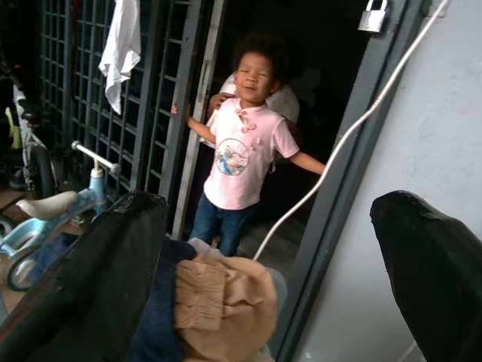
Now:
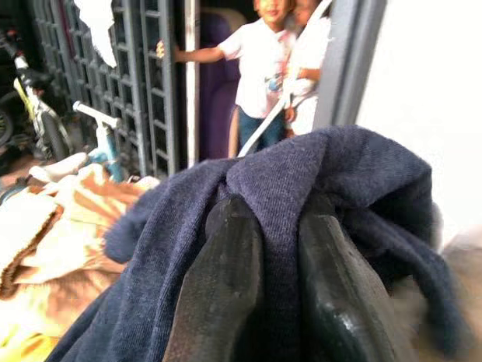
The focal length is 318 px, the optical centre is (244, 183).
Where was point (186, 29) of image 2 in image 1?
[197, 96]
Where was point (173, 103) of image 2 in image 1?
[175, 157]
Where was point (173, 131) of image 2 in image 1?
[170, 182]
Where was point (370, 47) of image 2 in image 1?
[369, 149]
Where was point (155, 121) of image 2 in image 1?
[152, 170]
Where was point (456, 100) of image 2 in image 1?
[434, 203]
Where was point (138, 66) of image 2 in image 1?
[147, 119]
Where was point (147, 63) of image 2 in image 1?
[155, 118]
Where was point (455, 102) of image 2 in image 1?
[434, 204]
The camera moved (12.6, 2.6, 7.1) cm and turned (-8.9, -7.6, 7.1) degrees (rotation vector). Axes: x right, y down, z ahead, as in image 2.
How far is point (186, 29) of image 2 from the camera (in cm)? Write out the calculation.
Same point in image 1: (197, 96)
Lens distortion: small
Corrected for the turn = (197, 96) rotated by (8.9, 7.6, -7.1) degrees = (224, 46)
Parallax in x = 224 - 186 = 38 px
Pixels from centre = 224 - 244 = -20 px
Depth = (focal length × move right - pixels from centre × move ahead) / parallax = (318 × 12.6 - (-20) × 7.1) / 38 = (4006.8 - (-142)) / 38 = 4148.8 / 38 = 109.2 cm
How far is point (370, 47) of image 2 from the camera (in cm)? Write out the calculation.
Same point in image 1: (369, 149)
Lens distortion: small
Corrected for the turn = (369, 149) rotated by (8.9, 7.6, -7.1) degrees = (417, 74)
Parallax in x = 417 - 370 = 47 px
Pixels from centre = 417 - 244 = 173 px
Depth = (focal length × move right - pixels from centre × move ahead) / parallax = (318 × 12.6 - 173 × 7.1) / 47 = (4006.8 - 1228.3) / 47 = 2778.5 / 47 = 59.1 cm
